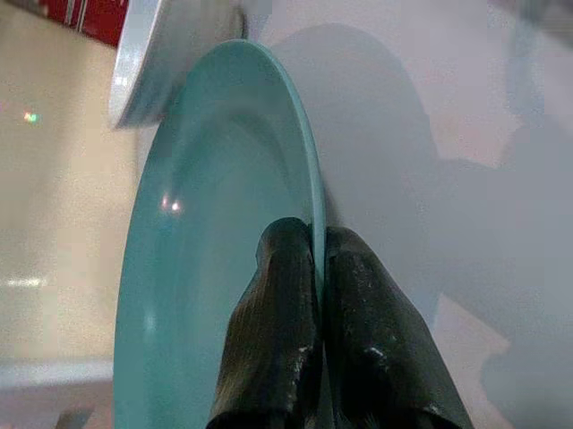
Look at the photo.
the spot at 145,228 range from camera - 230mm
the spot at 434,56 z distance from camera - 118mm
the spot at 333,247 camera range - 76mm
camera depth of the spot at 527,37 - 96mm
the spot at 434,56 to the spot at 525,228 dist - 62mm
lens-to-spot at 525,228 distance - 93mm
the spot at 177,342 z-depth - 200mm
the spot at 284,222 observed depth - 85mm
